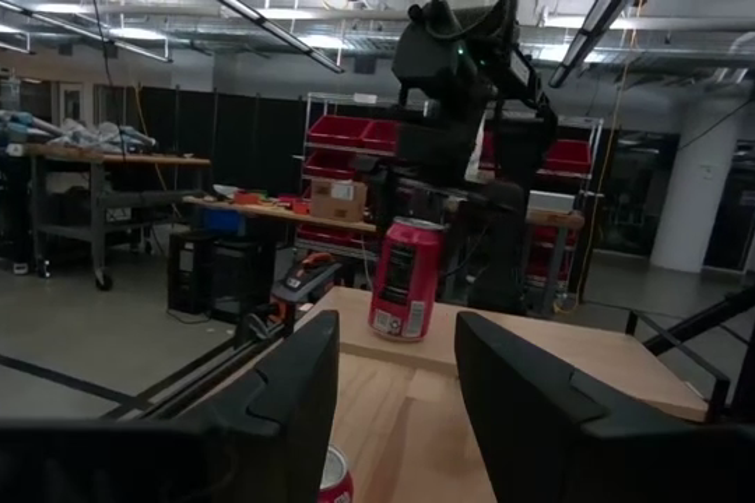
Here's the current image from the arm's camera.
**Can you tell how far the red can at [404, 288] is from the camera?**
18.0 inches.

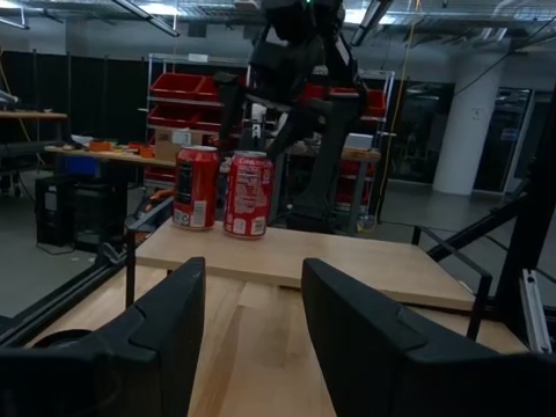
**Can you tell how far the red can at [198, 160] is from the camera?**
21.3 inches.

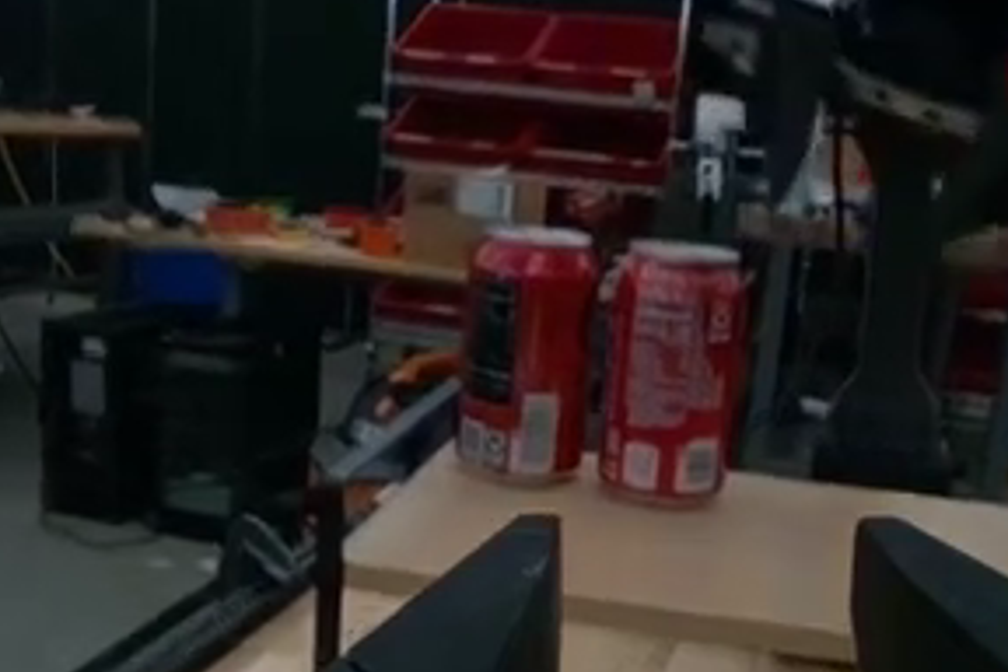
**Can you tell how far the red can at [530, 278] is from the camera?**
21.5 inches.

